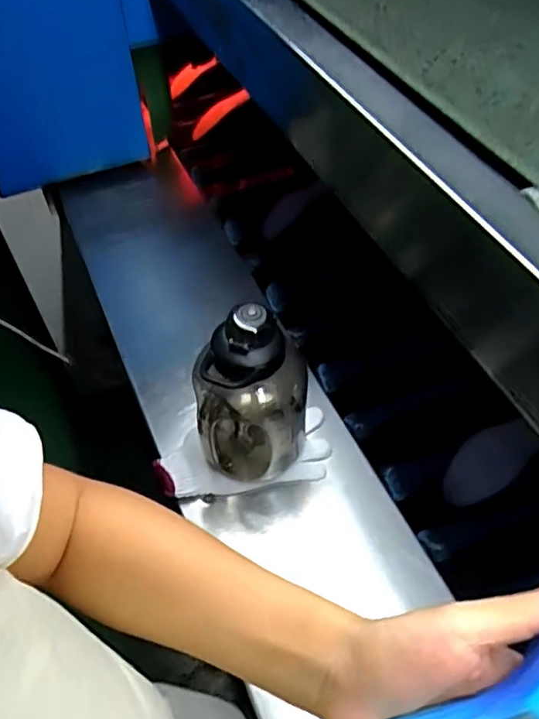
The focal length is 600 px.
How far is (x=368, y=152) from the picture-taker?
4.339ft

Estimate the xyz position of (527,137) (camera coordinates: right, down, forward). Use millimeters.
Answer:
(188, -161, 457)

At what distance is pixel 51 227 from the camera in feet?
3.755

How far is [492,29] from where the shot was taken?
1.881ft

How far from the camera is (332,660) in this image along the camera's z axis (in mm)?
254

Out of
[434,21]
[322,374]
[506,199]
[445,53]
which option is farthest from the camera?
[322,374]

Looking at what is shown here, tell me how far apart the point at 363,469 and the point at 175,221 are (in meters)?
0.578

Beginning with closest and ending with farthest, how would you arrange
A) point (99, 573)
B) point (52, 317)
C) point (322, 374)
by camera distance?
point (99, 573) → point (322, 374) → point (52, 317)

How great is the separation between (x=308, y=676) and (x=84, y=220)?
92.8 cm

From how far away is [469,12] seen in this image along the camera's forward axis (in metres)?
0.606

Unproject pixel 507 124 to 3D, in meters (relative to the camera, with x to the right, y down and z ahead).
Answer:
(0.177, -0.174, 0.466)

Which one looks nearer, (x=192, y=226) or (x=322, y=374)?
(x=322, y=374)

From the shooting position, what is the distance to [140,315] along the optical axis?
3.919ft

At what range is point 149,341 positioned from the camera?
1.243m

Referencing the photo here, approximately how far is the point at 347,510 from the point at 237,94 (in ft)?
3.250

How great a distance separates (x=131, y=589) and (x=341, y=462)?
1.566 feet

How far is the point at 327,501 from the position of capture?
0.748 m

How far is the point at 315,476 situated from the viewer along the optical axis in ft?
2.445

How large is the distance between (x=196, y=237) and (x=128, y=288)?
16.9 cm

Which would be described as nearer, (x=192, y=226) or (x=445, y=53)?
(x=445, y=53)

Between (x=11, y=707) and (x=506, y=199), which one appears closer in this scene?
(x=11, y=707)

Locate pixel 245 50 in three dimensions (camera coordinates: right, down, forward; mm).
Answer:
(-31, -384, 776)

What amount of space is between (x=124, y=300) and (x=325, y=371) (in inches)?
18.40
